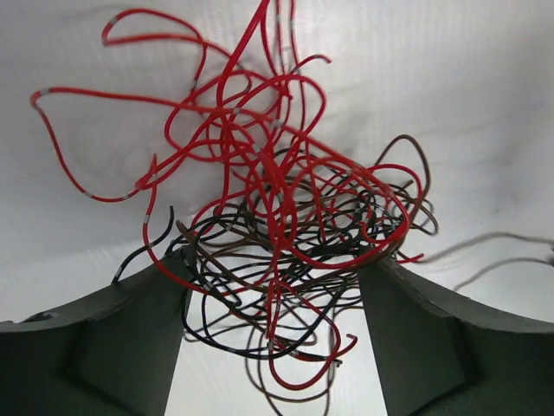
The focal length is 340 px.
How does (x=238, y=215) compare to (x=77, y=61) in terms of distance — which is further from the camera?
(x=238, y=215)

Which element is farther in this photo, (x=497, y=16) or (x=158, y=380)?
(x=497, y=16)

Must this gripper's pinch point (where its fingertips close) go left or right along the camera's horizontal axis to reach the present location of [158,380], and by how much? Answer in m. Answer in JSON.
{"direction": "left", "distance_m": 0.036}

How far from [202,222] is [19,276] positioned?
3.25 inches

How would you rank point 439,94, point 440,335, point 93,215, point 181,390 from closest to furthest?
point 440,335 → point 93,215 → point 439,94 → point 181,390

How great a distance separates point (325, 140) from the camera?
0.533ft

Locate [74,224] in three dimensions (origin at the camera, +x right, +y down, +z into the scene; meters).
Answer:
(-0.087, 0.005, 0.144)

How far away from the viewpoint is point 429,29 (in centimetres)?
15.2

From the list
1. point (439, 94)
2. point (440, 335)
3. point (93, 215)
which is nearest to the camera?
point (440, 335)

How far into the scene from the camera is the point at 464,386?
6.4 centimetres

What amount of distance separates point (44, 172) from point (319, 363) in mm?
215

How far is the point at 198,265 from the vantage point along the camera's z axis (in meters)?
0.17

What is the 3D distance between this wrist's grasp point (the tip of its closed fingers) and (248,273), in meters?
0.04

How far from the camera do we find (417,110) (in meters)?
0.17

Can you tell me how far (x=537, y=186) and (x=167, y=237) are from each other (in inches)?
9.66

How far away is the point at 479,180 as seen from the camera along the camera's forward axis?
211mm

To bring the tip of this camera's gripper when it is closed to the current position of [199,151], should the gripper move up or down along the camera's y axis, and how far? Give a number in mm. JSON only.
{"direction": "up", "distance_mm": 44}

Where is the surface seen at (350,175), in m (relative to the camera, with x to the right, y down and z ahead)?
(0.035, -0.019, 0.169)

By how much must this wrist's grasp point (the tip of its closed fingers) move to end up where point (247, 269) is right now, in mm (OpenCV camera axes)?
(-15, 13, 32)

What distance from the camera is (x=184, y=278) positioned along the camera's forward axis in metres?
0.13

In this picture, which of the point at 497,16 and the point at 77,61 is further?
the point at 497,16

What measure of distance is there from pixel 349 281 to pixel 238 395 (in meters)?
0.12

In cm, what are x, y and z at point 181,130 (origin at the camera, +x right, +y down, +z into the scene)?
(-4.0, -3.4, 13.9)

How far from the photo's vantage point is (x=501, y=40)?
0.545 ft

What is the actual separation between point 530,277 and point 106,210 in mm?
332

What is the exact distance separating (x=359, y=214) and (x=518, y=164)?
0.12 metres

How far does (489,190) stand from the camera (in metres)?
0.22
